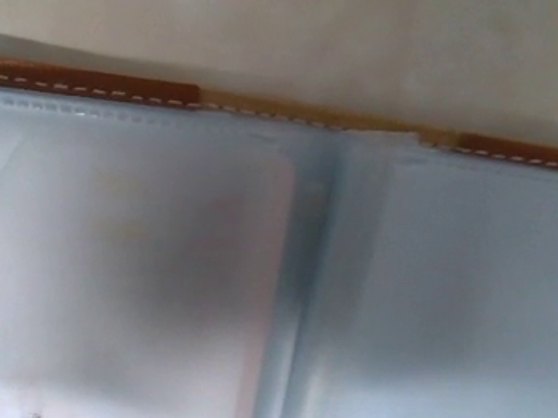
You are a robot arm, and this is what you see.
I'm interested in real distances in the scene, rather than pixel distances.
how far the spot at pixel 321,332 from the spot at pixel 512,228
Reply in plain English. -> The segment joining the spot at pixel 321,332 and the spot at pixel 512,228 has a length of 1.4 inches.
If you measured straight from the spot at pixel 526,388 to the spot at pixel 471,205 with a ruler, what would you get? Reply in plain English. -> The vector from the spot at pixel 526,388 to the spot at pixel 471,205 has a length of 1.5 inches.
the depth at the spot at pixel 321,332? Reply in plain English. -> From where the picture was taken, the spot at pixel 321,332 is about 4.2 inches away.
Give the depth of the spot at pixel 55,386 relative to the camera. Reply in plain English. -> The distance between the camera and the spot at pixel 55,386 comes out to 4.2 inches.
